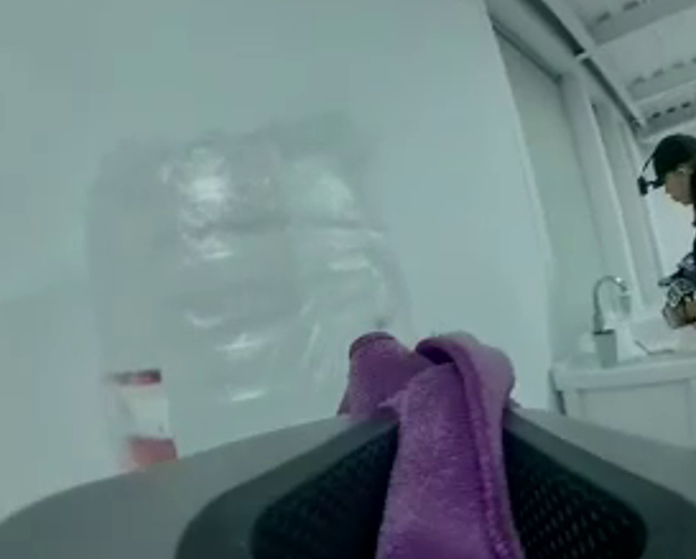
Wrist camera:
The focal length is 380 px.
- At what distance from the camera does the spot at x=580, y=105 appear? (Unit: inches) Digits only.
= 89.7
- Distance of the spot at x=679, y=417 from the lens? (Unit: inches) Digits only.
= 34.5
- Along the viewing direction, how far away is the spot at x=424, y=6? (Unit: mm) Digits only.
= 1037
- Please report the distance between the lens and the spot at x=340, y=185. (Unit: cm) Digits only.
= 71.4
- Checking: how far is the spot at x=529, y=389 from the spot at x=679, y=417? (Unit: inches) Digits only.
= 19.0
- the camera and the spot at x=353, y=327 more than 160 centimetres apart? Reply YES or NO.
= NO
